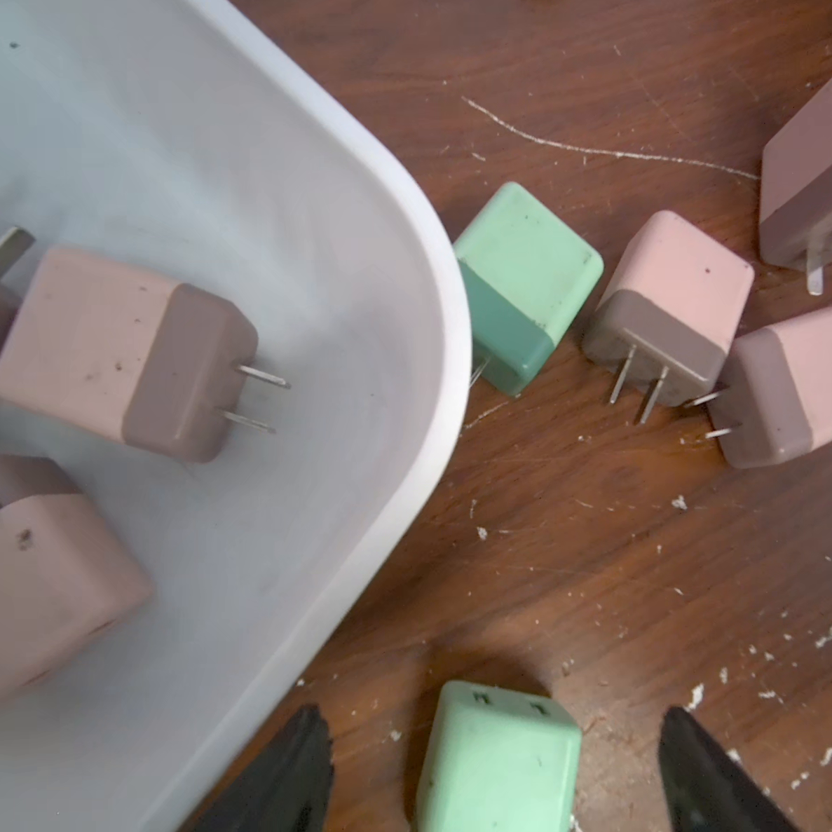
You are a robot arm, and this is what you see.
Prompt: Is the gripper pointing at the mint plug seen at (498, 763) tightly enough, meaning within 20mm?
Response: nope

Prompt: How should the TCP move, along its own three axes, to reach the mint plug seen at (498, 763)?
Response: right: 3mm, down: 39mm, forward: 15mm

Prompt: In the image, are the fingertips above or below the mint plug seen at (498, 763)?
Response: above

